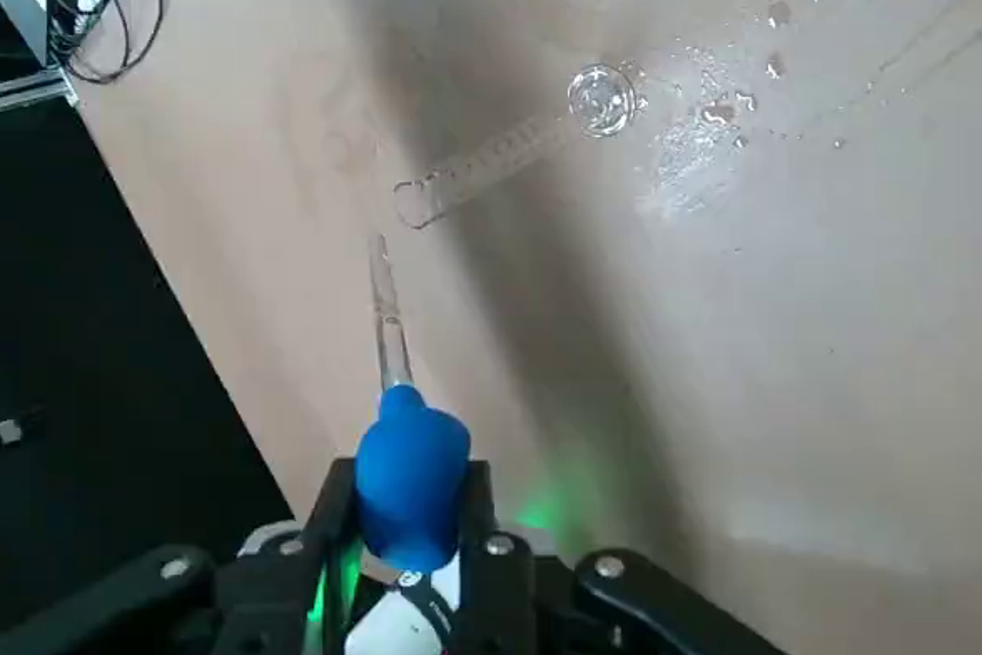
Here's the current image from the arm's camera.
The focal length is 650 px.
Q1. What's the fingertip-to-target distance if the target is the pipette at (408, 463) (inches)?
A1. approx. 0.9 in

